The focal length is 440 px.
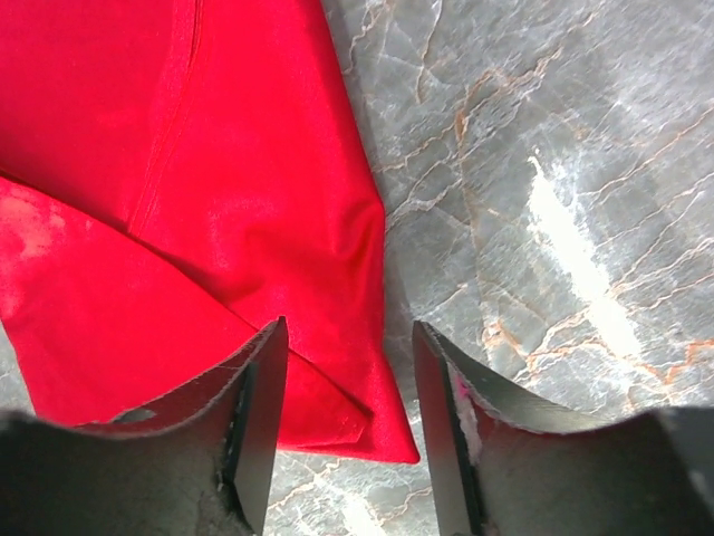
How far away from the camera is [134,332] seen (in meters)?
0.220

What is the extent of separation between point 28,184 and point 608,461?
0.259 m

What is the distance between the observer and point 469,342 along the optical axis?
0.585ft

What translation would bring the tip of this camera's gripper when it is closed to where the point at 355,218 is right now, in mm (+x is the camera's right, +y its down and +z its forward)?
(2, -41, 22)

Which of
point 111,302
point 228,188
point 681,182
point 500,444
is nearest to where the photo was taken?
point 500,444

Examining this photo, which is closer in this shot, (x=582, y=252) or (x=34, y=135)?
(x=582, y=252)

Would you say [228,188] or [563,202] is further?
[228,188]

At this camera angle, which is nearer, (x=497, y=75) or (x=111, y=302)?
(x=497, y=75)

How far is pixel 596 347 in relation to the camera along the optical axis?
16.6cm

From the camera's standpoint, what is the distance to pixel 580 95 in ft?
0.466

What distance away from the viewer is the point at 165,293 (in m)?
0.208

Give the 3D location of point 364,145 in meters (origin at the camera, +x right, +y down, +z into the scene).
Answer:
(0.004, -0.047, 0.166)

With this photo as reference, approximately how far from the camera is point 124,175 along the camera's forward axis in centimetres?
19.6

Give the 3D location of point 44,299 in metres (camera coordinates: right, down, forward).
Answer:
(-0.167, 0.016, 0.232)

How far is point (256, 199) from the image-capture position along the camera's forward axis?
180 millimetres

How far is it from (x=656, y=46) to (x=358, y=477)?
0.211 metres

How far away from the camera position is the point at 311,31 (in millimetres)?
153

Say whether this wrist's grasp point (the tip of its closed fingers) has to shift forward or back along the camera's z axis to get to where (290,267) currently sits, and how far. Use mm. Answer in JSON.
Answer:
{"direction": "forward", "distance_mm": 36}

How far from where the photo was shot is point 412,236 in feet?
0.562

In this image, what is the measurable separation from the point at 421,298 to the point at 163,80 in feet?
0.453

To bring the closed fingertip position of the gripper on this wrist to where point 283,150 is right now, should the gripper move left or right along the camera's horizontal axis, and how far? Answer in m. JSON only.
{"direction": "left", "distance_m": 0.026}

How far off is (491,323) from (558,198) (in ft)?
0.176

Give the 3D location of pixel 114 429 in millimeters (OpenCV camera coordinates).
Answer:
(-34, 23, 61)

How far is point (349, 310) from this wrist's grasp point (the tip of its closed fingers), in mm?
34

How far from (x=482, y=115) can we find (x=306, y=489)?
0.198 m

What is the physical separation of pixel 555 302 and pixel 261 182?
4.88 inches

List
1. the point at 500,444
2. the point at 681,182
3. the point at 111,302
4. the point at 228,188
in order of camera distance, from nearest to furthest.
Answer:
the point at 500,444 < the point at 681,182 < the point at 228,188 < the point at 111,302
